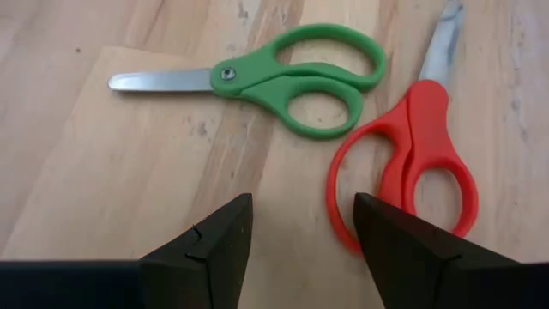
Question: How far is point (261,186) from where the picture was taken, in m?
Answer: 0.108 m

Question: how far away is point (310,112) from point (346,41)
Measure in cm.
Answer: 4.0 cm

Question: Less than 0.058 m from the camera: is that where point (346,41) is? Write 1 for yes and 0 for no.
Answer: 0

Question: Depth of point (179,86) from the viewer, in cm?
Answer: 11.7 cm

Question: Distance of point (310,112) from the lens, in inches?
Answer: 4.6 in

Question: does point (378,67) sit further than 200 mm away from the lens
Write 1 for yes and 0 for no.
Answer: 0

